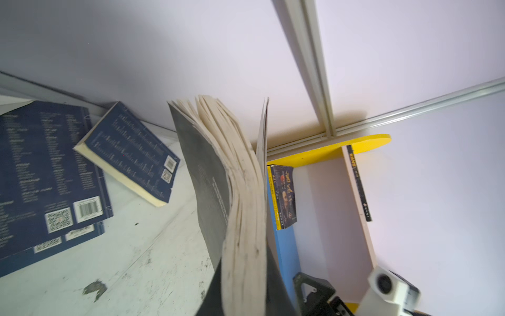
Question: Is the dark book at [120, 145] over 4 inches across? Answer yes or no.
Answer: yes

Question: Does the thicker navy book at [65, 240] need to move down or up in the image so that it reaches the dark book at [120, 145]?
Answer: up

Question: Considering only horizontal position, should the dark book at [120, 145] be moved right or left to be centred in the frame?
Answer: right

